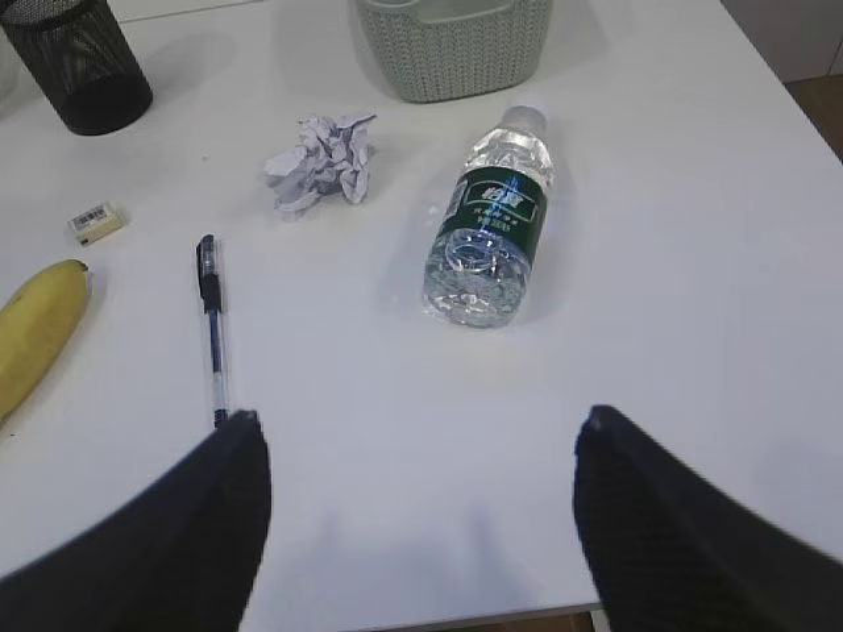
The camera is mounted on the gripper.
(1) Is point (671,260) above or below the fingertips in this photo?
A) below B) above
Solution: B
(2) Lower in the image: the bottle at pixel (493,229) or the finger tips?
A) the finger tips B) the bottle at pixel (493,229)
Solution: A
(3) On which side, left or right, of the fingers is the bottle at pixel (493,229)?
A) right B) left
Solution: A
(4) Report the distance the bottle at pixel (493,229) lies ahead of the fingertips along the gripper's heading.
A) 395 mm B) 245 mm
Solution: B
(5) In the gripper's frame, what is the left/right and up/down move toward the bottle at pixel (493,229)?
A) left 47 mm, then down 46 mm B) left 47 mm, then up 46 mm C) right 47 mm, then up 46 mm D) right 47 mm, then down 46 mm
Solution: D
